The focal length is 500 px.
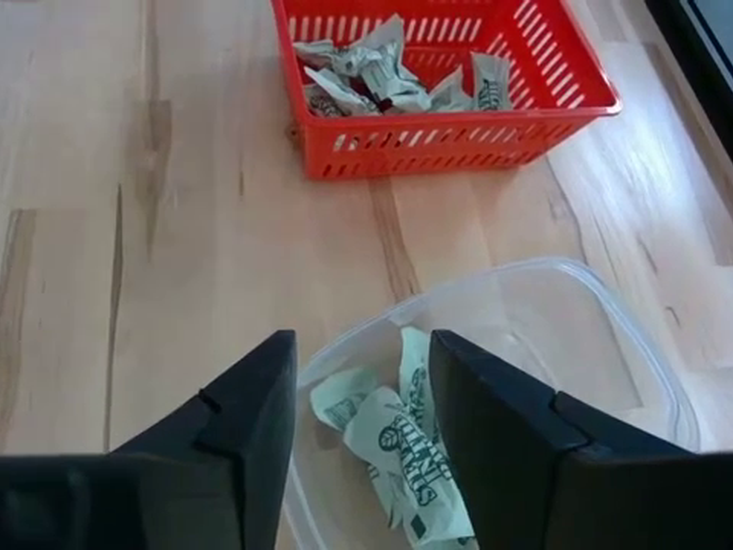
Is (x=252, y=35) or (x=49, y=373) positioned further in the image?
(x=252, y=35)

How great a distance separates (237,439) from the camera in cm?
6.1

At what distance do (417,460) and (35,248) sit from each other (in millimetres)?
173

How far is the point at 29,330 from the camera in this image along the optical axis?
18.3cm

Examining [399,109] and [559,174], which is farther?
[559,174]

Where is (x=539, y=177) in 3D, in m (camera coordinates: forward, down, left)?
(0.282, -0.053, -0.094)

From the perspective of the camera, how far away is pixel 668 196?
299 millimetres

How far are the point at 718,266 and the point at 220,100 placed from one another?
11.04 inches

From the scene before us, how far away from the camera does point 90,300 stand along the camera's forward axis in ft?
0.64

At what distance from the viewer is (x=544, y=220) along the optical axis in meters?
0.27

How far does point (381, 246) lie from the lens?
9.38 inches

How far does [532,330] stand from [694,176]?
0.530 feet

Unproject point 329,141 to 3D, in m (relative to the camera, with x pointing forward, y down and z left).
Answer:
(0.208, -0.056, 0.016)

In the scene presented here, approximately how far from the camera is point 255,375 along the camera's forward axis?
0.08 m

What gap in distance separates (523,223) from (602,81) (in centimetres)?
7.4

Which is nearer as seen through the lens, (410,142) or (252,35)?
(410,142)

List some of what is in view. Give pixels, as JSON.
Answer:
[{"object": "clear plastic tub", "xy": [605, 327]}]

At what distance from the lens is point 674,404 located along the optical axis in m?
0.24
